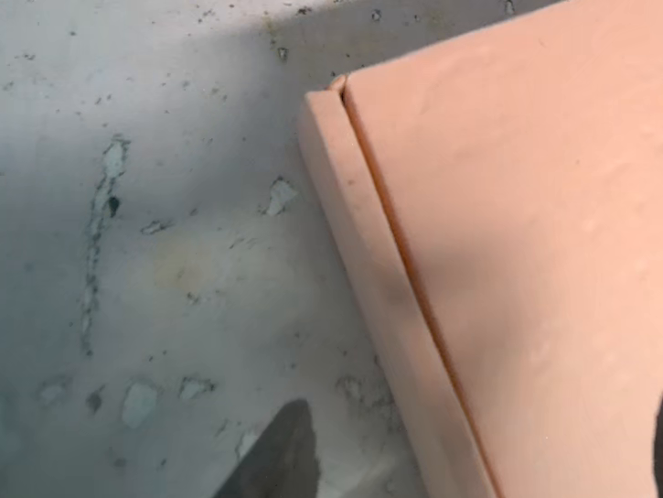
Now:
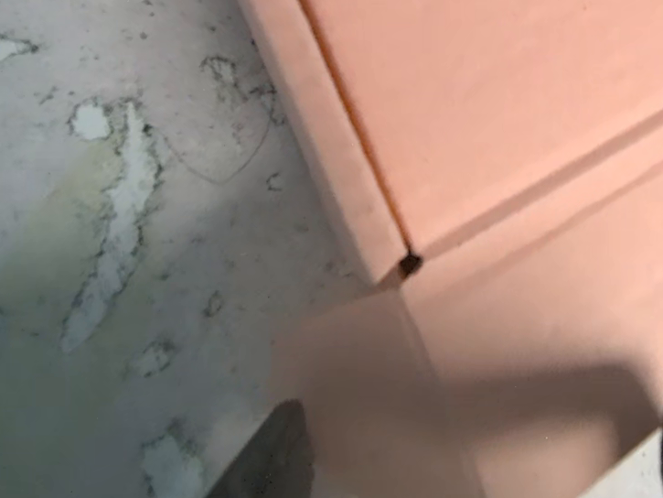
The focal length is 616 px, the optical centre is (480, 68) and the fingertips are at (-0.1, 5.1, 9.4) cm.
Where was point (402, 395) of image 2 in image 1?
out of view
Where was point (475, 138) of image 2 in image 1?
out of view
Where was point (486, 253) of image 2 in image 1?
out of view
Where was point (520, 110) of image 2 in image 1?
[609, 470]
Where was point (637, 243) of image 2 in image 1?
out of view
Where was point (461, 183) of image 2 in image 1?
out of view
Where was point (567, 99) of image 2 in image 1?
[643, 455]
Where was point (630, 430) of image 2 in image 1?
out of view
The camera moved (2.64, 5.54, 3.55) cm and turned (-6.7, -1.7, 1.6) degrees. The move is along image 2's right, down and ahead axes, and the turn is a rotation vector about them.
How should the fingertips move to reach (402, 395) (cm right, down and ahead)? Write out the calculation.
Same point in image 1: out of view, so can't triangulate
Depth ≈ 9.4 cm
Right of the camera ≈ -1.2 cm
Down from the camera ≈ 4.6 cm
Offset = (right, down, depth) - fingertips = (-1.2, 4.6, 9.4) - (-0.1, 5.1, 9.4) = (-1.1, -0.5, 0.0) cm
Between the fingers? yes
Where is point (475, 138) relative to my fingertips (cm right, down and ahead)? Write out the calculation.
Same point in image 1: out of view, so can't triangulate
Depth ≈ 9.5 cm
Right of the camera = (x - centre x) × depth / focal length = (475 - 480) × 9.5 / 616 = -0.1 cm
Down from the camera = (y - centre y) × depth / focal length = (138 - 68) × 9.5 / 616 = 1.1 cm
Offset = (right, down, depth) - fingertips = (-0.1, 1.1, 9.5) - (-0.1, 5.1, 9.4) = (0.0, -4.0, 0.1) cm
Between the fingers? no
